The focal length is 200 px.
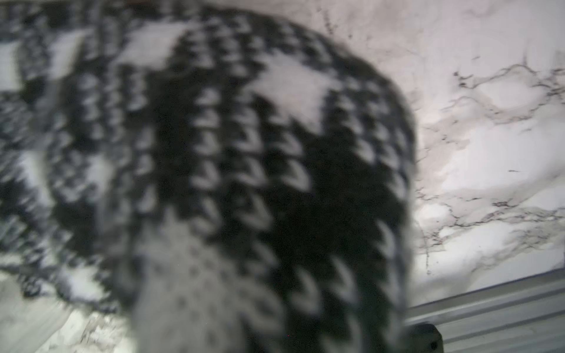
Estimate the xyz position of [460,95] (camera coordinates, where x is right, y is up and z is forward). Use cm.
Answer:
(15.3, 6.1, 16.4)

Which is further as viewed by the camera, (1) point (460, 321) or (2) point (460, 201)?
(1) point (460, 321)

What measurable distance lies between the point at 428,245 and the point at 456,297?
2.88 inches

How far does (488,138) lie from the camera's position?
0.17 m

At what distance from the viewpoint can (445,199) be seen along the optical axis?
0.19 meters

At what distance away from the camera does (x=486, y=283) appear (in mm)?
208

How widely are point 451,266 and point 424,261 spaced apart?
0.098 ft

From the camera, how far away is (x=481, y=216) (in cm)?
19.0

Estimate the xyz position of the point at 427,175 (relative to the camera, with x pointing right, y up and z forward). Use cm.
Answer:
(13.6, -0.2, 17.9)

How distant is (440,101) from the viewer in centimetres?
16.4

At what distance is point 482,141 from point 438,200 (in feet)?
0.19

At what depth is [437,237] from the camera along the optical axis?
19.4 cm

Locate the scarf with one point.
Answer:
(244, 152)

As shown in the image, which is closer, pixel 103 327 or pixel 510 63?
pixel 510 63

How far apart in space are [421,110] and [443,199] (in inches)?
3.26

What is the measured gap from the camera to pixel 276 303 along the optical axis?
1.62 inches

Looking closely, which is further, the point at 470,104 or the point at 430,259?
the point at 430,259

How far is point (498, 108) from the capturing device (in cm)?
16.7
